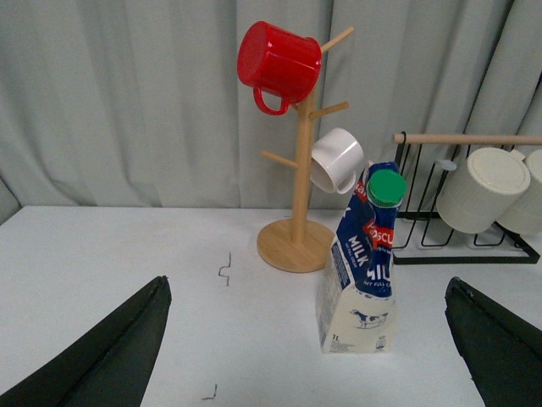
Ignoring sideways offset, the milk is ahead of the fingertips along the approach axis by 16.1 centimeters.
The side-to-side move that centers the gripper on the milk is 7.7 centimeters right.
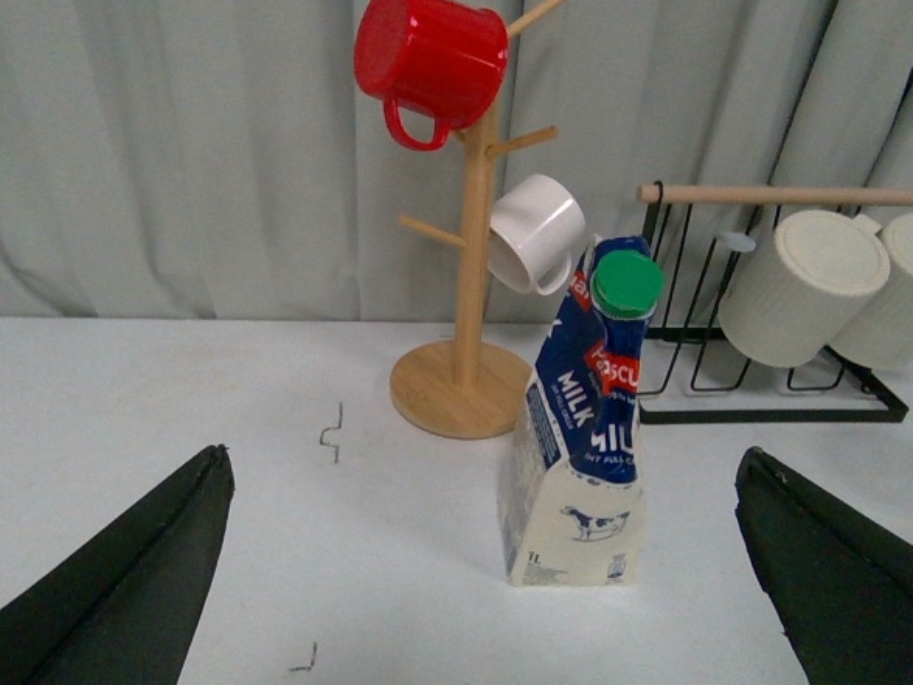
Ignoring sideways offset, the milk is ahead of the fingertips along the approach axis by 15.8 centimeters.
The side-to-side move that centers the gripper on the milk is 7.5 centimeters right.
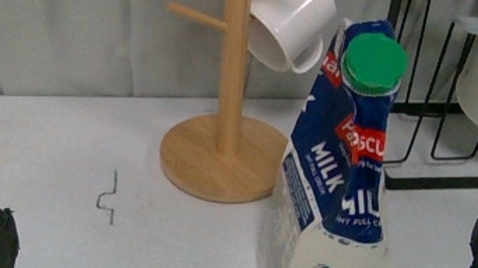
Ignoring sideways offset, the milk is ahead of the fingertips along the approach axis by 16.0 centimeters.
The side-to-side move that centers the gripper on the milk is 7.7 centimeters right.
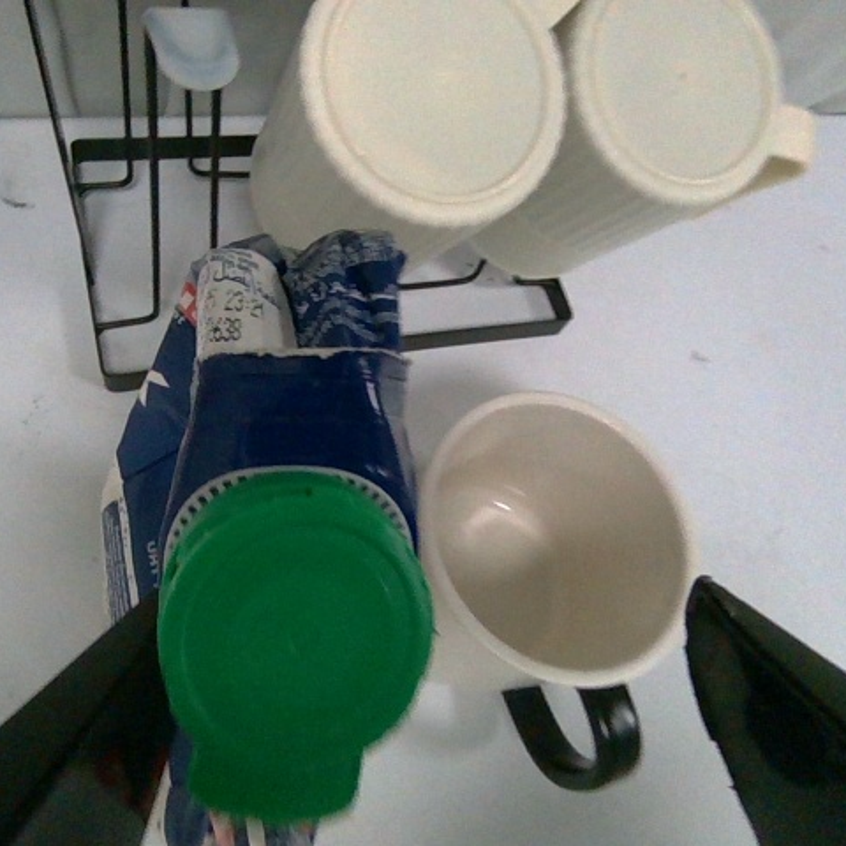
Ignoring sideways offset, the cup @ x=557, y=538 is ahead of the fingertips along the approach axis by 15.8 centimeters.
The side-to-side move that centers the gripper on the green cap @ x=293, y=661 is 1.6 centimeters left.
